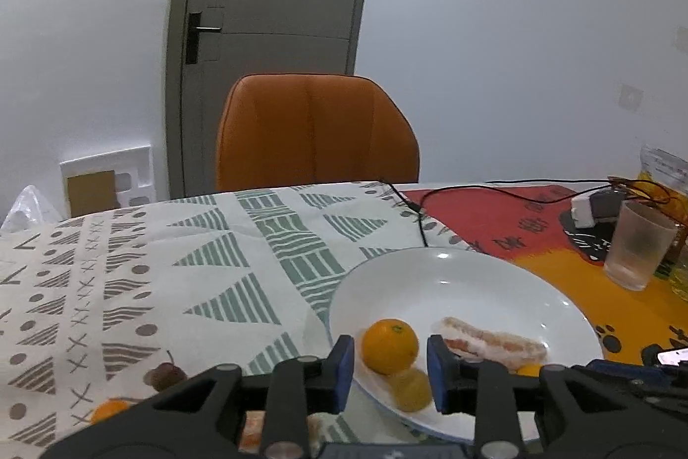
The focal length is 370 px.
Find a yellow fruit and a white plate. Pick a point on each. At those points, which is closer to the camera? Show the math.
Yellow fruit: pixel (389, 346), depth ≈ 23.1 cm
White plate: pixel (419, 286), depth ≈ 31.9 cm
Compare the depths: 23.1 < 31.9
Closer to the camera: yellow fruit
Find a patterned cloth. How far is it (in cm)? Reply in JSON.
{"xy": [221, 277], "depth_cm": 31.3}
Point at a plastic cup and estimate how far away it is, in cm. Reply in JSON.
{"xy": [645, 232], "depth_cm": 37.8}
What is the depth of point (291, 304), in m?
0.300
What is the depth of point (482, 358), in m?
0.253
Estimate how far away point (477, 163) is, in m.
1.093
